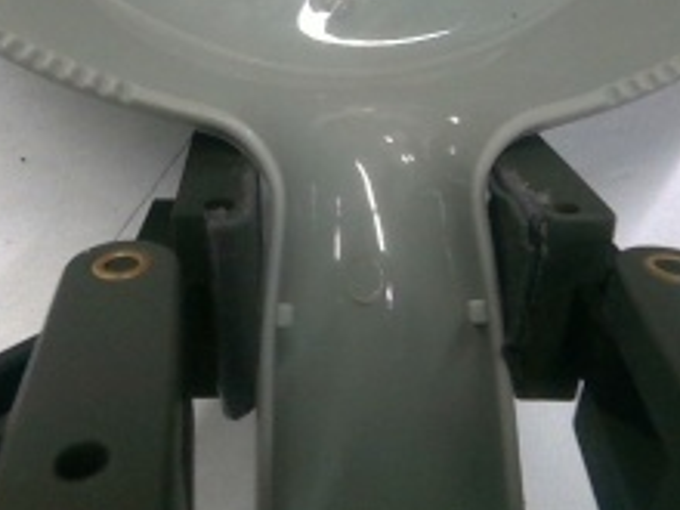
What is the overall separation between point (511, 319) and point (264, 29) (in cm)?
6.1

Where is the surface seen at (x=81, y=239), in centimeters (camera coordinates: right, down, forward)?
(-4.3, -0.3, 10.9)

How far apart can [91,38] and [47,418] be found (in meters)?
0.061

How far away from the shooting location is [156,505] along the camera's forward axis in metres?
0.049

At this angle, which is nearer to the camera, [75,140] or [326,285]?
[326,285]

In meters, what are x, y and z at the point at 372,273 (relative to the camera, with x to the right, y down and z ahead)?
(0.004, 0.002, 0.090)

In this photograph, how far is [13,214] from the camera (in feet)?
0.356

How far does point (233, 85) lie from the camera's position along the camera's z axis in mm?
101

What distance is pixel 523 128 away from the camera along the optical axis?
3.63 inches

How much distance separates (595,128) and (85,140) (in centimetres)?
9.0

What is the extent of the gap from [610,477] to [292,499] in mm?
37

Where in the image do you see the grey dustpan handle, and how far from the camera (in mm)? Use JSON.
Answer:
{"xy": [378, 400], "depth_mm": 85}

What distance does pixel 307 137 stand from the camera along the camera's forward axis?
3.84 inches

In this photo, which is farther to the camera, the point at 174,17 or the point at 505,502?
the point at 174,17

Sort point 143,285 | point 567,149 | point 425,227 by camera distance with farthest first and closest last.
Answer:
point 567,149 > point 425,227 > point 143,285

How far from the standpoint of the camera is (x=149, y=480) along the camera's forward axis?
50 millimetres

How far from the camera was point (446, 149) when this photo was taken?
0.097 meters

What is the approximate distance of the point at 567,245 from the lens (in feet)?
0.249
